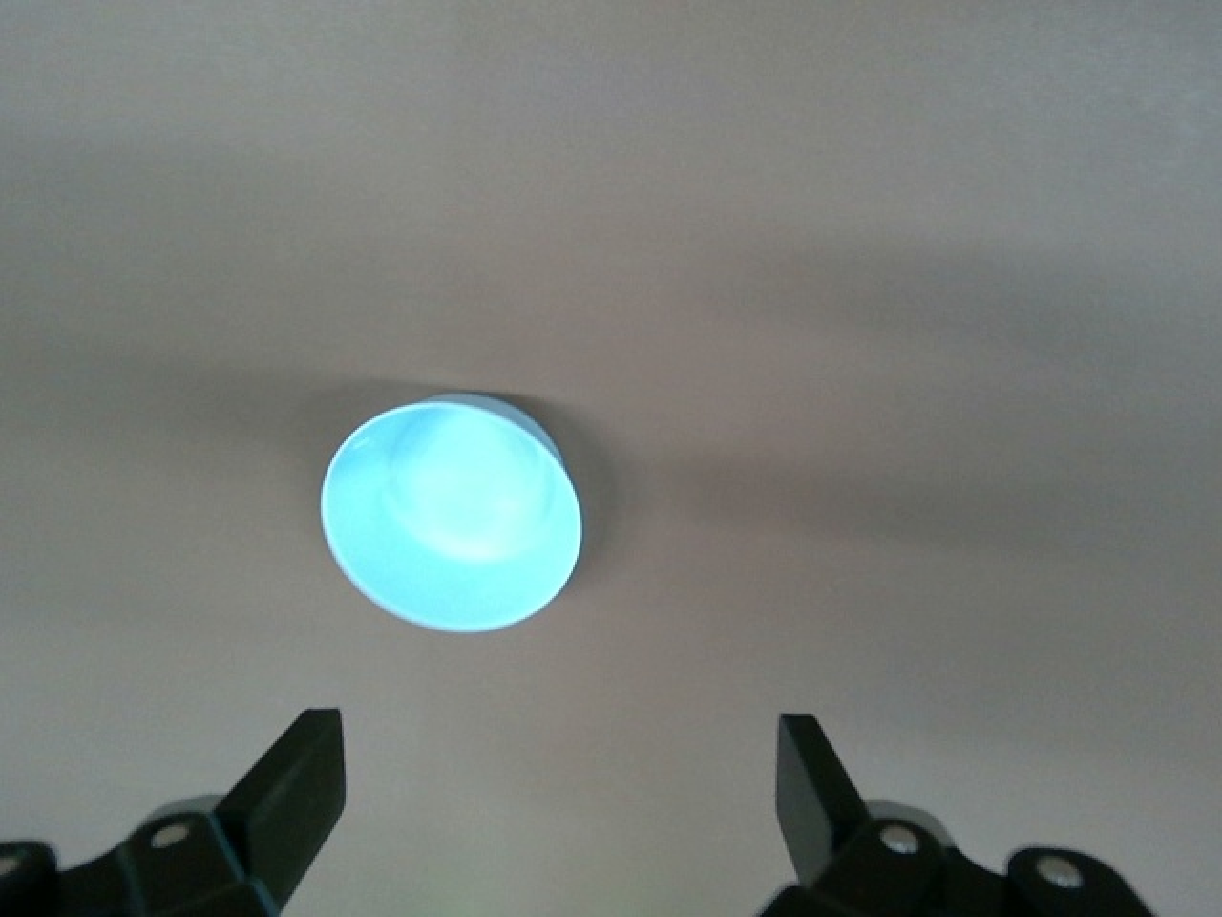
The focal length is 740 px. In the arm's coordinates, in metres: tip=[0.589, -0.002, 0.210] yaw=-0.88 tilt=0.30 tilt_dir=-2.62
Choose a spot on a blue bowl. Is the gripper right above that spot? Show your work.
Blue bowl: at (451, 514)
Going straight down, the gripper lands at: (611, 408)
Gap right in the picture ≈ -0.085 m
Gap up in the picture ≈ -0.060 m
Picture right, in the arm's axes = (cos(yaw), sin(yaw)) = (cos(-0.88), sin(-0.88)) = (0.637, -0.771)
Picture up, in the arm's axes = (-sin(yaw), cos(yaw)) = (0.771, 0.637)
Move = gap right × picture right + gap up × picture up = -0.085 × (0.637, -0.771) + (-0.060) × (0.771, 0.637) = (-0.100, 0.027) m
Target = tip + move = (0.589, -0.002) + (-0.100, 0.027) = (0.489, 0.025) m
Distance to move = √((-0.100)² + 0.027²) = 0.104 m
Lined up (within 0.02 m)? 0.104 ≥ 0.02, so no
